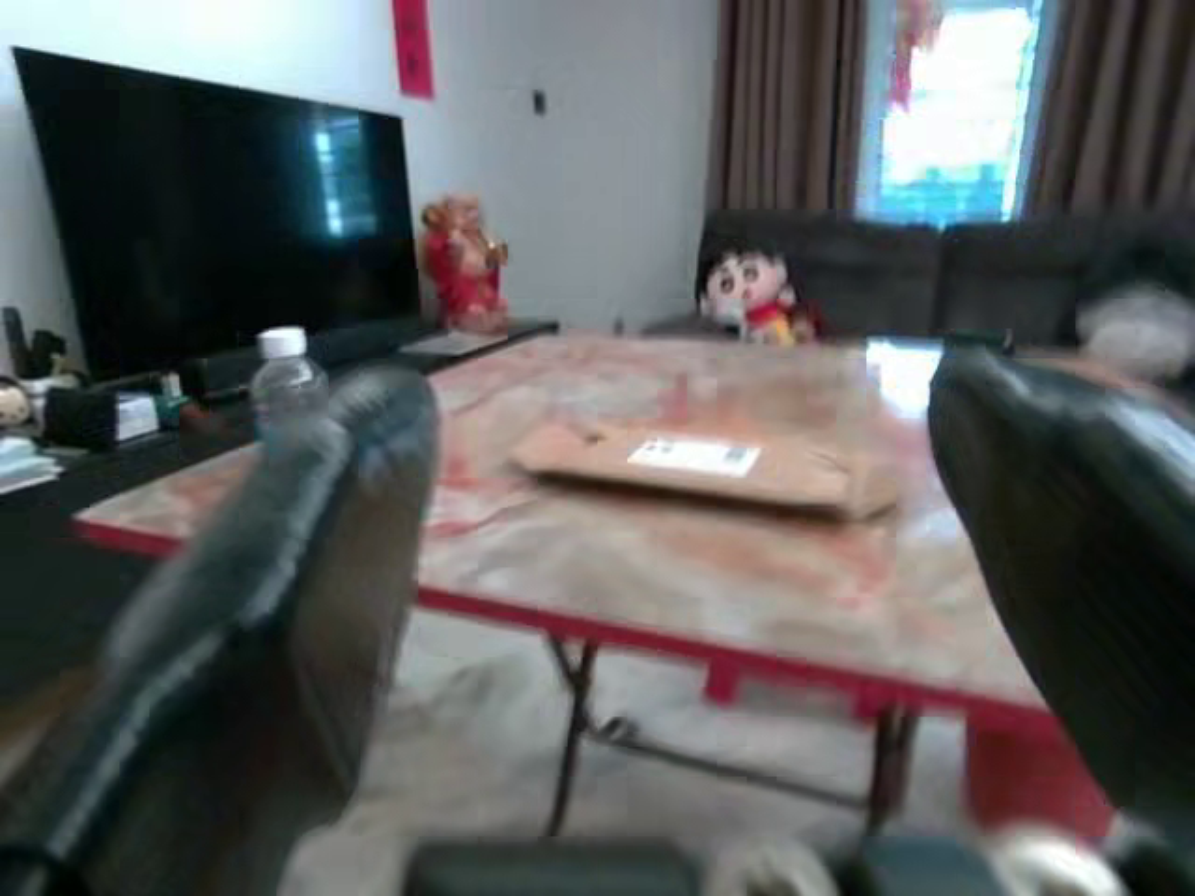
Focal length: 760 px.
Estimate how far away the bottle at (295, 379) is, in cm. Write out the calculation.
Real size ≈ 5.7 cm
Edge pixels: (251, 387), (324, 374)
Apparent size = √((324 − 251)² + (387 − 374)²) = 74 px
Depth = focal length × real size / apparent size = 760 × 5.7 / 74 = 58.5 cm
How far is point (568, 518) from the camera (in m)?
0.551
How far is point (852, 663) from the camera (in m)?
0.370
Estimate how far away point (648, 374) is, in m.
1.008
